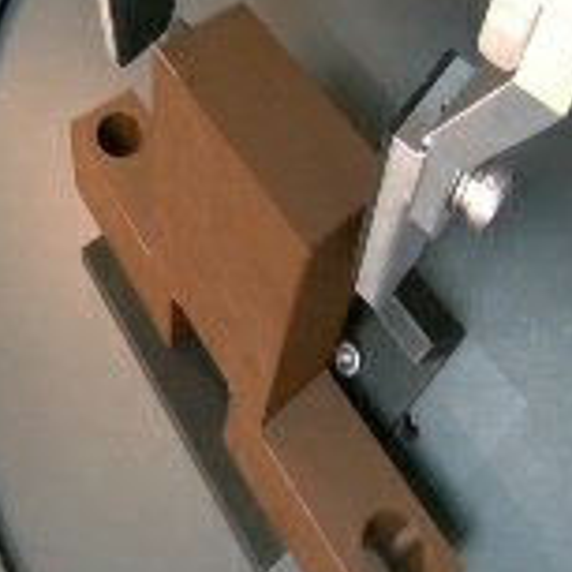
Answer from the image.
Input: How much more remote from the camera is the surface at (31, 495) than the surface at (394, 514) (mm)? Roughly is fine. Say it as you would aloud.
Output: one hundred seventeen millimetres
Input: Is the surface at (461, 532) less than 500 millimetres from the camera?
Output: yep
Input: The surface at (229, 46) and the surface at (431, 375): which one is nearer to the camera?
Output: the surface at (229, 46)
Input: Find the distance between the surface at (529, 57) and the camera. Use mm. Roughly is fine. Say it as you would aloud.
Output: eighty-nine millimetres
